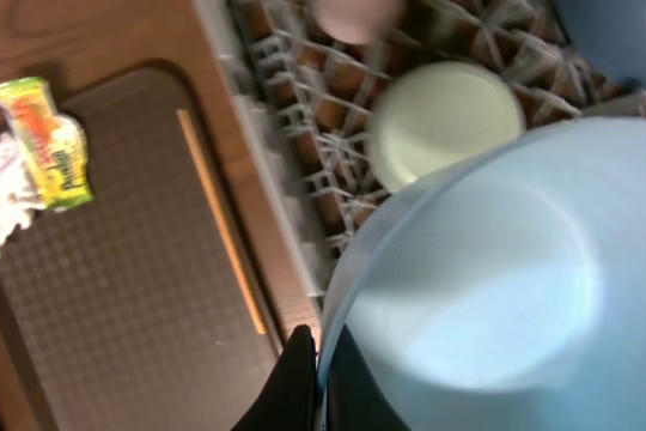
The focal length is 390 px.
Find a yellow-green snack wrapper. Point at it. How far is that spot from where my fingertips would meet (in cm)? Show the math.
Where the fingertips would meet: at (311, 356), depth: about 9.5 cm
Yellow-green snack wrapper: at (48, 132), depth: about 39.1 cm
Ahead = object depth - fingertip depth = 39.1 - 9.5 = 29.6 cm
Right of the fingertips: about -26.8 cm
Down from the fingertips: about -11.8 cm
Total distance = sqrt(ahead^2 + right^2 + down^2) = sqrt(29.6^2 + (-26.8)^2 + (-11.8)^2) = 41.6 cm
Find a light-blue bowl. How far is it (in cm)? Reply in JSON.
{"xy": [513, 293], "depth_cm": 13.1}
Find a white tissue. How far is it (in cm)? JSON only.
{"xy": [8, 201], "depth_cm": 39.5}
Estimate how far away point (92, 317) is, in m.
0.424
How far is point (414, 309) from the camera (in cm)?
13.0
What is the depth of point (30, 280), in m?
0.428
